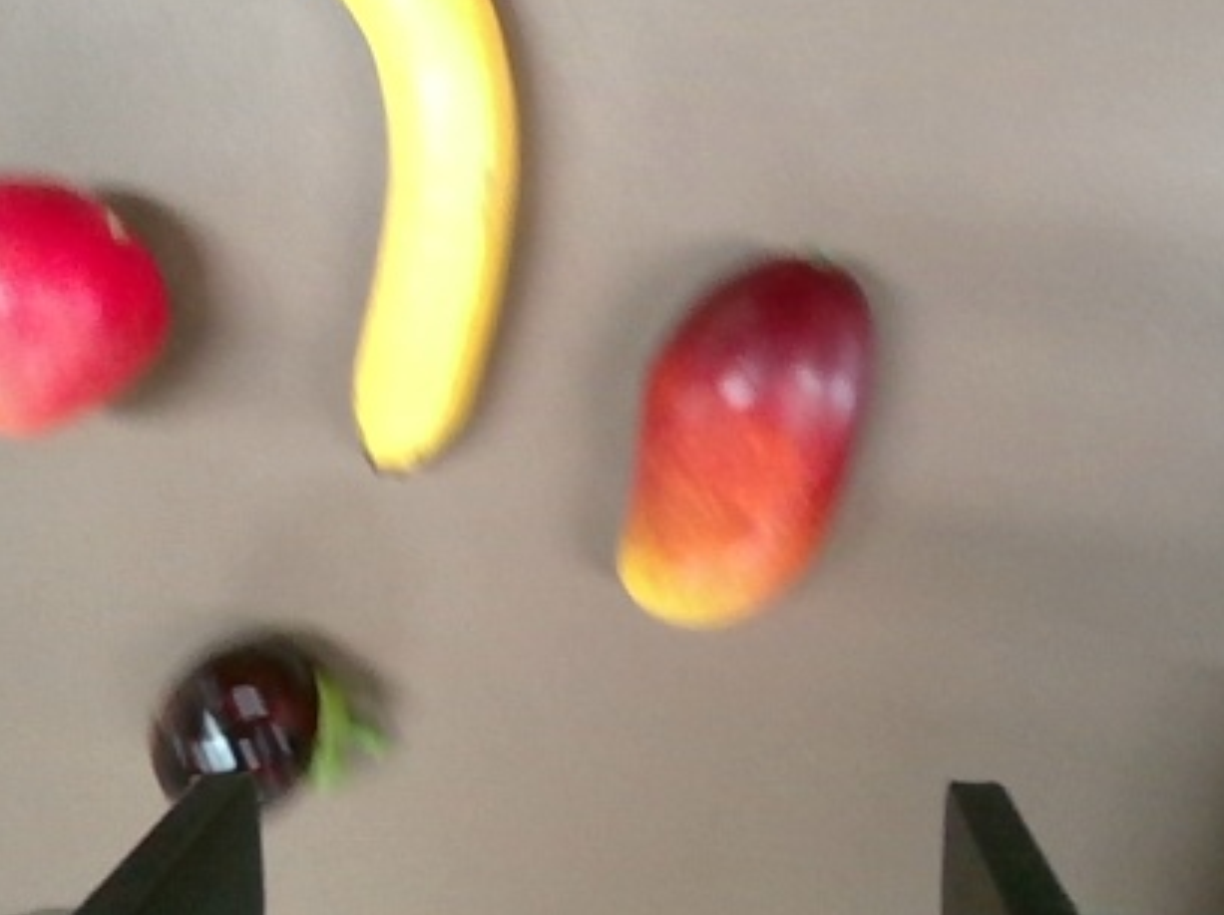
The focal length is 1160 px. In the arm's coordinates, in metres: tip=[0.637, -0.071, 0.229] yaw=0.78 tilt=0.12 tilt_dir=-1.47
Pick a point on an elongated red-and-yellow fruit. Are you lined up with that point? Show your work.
Elongated red-and-yellow fruit: pixel (749, 441)
Where the gripper would land: (686, 502)
Offset right in the image ≈ 0.018 m
Offset up in the image ≈ 0.020 m
Image right, in the arm's axes = (cos(yaw), sin(yaw)) = (cos(0.78), sin(0.78)) = (0.711, 0.703)
Image up, in the arm's axes = (-sin(yaw), cos(yaw)) = (-0.703, 0.711)
Move = offset right × image right + offset up × image up = 0.018 × (0.711, 0.703) + 0.020 × (-0.703, 0.711) = (-0.001, 0.027) m
New position = tip + move = (0.637, -0.071) + (-0.001, 0.027) = (0.636, -0.044) m
Distance to move = √((-0.001)² + 0.027²) = 0.027 m
Lined up (within 0.02 m)? 0.027 ≥ 0.02, so no
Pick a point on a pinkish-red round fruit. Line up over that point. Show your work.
Pinkish-red round fruit: pixel (16, 306)
Where the gripper would land: (686, 502)
Offset right in the image ≈ -0.193 m
Offset up in the image ≈ 0.063 m
Image right, in the arm's axes = (cos(yaw), sin(yaw)) = (cos(0.78), sin(0.78)) = (0.711, 0.703)
Image up, in the arm's axes = (-sin(yaw), cos(yaw)) = (-0.703, 0.711)
Move = offset right × image right + offset up × image up = -0.193 × (0.711, 0.703) + 0.063 × (-0.703, 0.711) = (-0.182, -0.091) m
New position = tip + move = (0.637, -0.071) + (-0.182, -0.091) = (0.455, -0.162) m
Distance to move = √((-0.182)² + (-0.091)²) = 0.203 m
Lined up before the move (within 0.02 m)? 0.203 ≥ 0.02, so no
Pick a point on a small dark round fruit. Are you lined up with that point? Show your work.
Small dark round fruit: pixel (246, 725)
Where the gripper would land: (686, 502)
Offset right in the image ≈ -0.146 m
Offset up in the image ≈ -0.076 m
Image right, in the arm's axes = (cos(yaw), sin(yaw)) = (cos(0.78), sin(0.78)) = (0.711, 0.703)
Image up, in the arm's axes = (-sin(yaw), cos(yaw)) = (-0.703, 0.711)
Move = offset right × image right + offset up × image up = -0.146 × (0.711, 0.703) + (-0.076) × (-0.703, 0.711) = (-0.050, -0.157) m
New position = tip + move = (0.637, -0.071) + (-0.050, -0.157) = (0.587, -0.228) m
Distance to move = √((-0.050)² + (-0.157)²) = 0.165 m
Lined up (within 0.02 m)? 0.165 ≥ 0.02, so no
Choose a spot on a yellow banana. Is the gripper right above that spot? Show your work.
Yellow banana: pixel (423, 168)
Where the gripper would land: (686, 502)
Offset right in the image ≈ -0.076 m
Offset up in the image ≈ 0.099 m
Image right, in the arm's axes = (cos(yaw), sin(yaw)) = (cos(0.78), sin(0.78)) = (0.711, 0.703)
Image up, in the arm's axes = (-sin(yaw), cos(yaw)) = (-0.703, 0.711)
Move = offset right × image right + offset up × image up = -0.076 × (0.711, 0.703) + 0.099 × (-0.703, 0.711) = (-0.124, 0.017) m
New position = tip + move = (0.637, -0.071) + (-0.124, 0.017) = (0.513, -0.054) m
Distance to move = √((-0.124)² + 0.017²) = 0.125 m
Lined up (within 0.02 m)? 0.125 ≥ 0.02, so no
